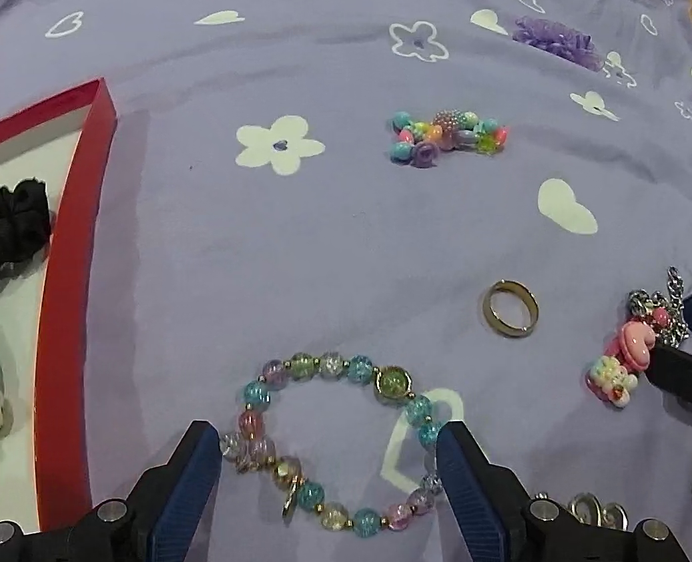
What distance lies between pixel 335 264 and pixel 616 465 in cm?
12.9

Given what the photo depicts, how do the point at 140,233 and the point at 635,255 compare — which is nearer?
the point at 140,233

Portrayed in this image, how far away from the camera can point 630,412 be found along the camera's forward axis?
0.126 metres

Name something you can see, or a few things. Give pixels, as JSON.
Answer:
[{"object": "beaded bracelet", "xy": [335, 436]}]

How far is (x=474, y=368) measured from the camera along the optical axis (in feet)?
0.441

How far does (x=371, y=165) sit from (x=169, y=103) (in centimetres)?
12.1

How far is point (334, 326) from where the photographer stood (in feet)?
0.456

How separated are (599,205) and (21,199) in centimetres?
28.7

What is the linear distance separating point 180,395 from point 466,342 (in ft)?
0.324

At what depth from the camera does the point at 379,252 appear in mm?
159

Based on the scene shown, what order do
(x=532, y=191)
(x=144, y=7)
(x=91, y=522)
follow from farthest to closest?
(x=144, y=7) > (x=532, y=191) > (x=91, y=522)

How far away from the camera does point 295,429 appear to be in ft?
0.384

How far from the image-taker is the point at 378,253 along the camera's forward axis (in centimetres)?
15.9

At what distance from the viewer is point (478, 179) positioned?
7.43 inches

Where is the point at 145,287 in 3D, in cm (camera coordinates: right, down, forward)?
(-7.4, 0.1, 14.1)

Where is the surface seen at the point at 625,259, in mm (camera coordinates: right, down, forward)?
(142, -14, 174)

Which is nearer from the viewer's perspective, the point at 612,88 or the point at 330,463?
the point at 330,463

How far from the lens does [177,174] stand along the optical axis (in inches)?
6.86
